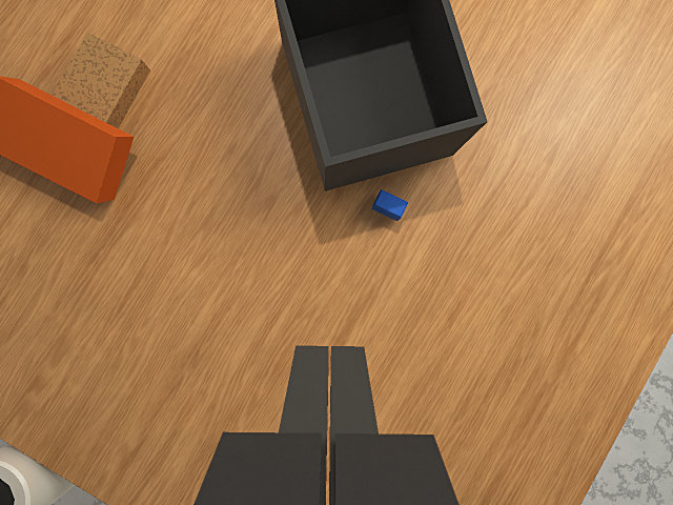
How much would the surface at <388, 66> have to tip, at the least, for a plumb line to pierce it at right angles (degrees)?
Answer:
About 0°
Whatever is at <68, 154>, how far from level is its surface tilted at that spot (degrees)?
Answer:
About 21°
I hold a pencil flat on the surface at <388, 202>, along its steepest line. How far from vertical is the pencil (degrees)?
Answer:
About 90°
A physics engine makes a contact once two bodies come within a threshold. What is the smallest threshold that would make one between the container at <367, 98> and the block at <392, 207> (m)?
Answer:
About 0.020m
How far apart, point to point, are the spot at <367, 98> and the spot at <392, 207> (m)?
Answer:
About 0.139m
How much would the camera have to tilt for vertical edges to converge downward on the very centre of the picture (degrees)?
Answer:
About 4°
